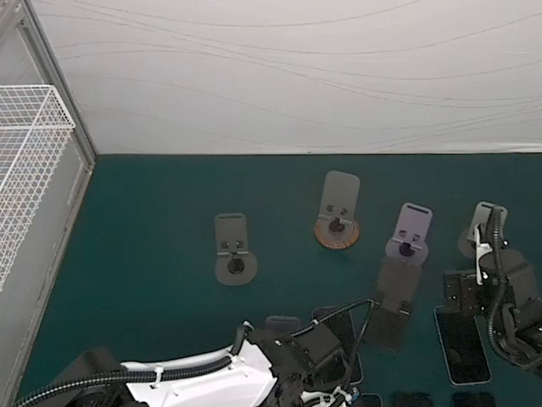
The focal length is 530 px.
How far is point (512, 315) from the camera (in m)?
0.676
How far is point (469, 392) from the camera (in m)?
0.884
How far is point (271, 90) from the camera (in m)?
1.149
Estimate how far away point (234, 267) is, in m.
1.056
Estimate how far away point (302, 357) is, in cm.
69.0
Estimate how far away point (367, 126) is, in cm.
122.1
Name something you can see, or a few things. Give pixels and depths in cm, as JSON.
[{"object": "grey round stand", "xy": [235, 266], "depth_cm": 105.9}]
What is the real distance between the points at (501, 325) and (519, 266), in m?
0.081
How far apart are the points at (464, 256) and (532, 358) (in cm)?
44.4
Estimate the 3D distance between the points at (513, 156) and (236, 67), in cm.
69.8
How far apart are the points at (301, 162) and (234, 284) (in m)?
0.357
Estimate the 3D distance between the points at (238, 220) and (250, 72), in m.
0.329
